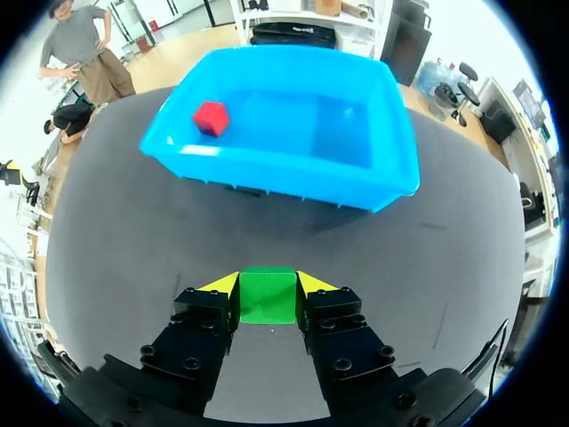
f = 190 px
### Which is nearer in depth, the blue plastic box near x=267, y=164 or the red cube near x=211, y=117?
blue plastic box

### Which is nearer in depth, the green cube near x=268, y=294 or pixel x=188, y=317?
pixel x=188, y=317

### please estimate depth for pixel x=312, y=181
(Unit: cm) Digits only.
13.5

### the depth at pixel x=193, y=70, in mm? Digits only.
163

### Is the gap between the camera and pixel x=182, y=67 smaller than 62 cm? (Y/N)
N

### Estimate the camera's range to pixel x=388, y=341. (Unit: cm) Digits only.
12.6

